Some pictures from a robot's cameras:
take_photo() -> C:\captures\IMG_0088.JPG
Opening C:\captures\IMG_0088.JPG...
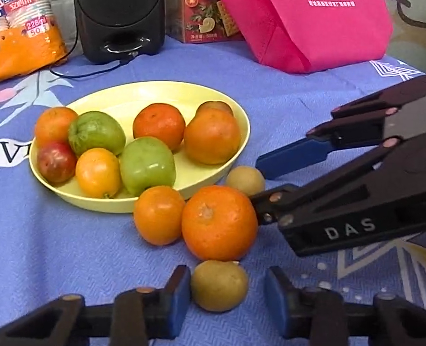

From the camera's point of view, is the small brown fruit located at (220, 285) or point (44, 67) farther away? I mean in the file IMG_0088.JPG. Point (44, 67) is further away.
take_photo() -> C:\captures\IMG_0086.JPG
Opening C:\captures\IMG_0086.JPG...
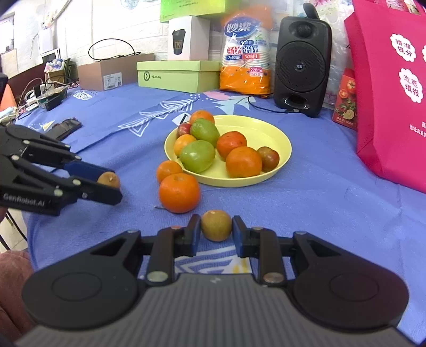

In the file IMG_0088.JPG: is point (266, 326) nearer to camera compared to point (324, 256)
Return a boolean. true
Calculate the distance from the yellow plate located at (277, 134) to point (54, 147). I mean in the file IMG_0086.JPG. Looks like 0.312 metres.
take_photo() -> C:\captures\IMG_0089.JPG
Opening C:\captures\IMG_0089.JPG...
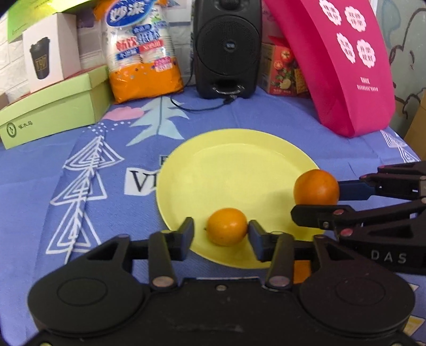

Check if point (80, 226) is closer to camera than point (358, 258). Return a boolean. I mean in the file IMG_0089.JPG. false
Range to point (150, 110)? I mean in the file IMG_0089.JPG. Around 0.339 metres.
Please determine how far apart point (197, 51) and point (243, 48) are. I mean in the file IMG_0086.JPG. I'd say 0.167 metres.
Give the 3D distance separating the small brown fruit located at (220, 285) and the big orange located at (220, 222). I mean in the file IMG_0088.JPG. My estimate is 0.031 metres.
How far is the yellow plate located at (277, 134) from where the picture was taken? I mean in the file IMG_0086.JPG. It's roughly 0.309 metres from the lens.
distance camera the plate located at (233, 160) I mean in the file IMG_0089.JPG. About 0.254 metres from the camera.
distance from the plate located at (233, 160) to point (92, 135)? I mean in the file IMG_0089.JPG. My estimate is 0.235 metres.
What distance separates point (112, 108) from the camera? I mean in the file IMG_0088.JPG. I'd say 0.335 metres.
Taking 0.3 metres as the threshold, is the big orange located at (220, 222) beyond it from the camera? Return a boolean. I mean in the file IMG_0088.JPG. false
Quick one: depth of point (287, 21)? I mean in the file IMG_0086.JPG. Roughly 0.336 metres from the viewpoint.
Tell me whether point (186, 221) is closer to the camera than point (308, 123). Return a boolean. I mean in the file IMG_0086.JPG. true
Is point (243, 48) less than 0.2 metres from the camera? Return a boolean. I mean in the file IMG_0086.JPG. false
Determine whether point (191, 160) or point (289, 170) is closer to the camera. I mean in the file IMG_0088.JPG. point (289, 170)
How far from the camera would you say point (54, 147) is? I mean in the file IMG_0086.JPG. I'd estimate 0.159 metres.
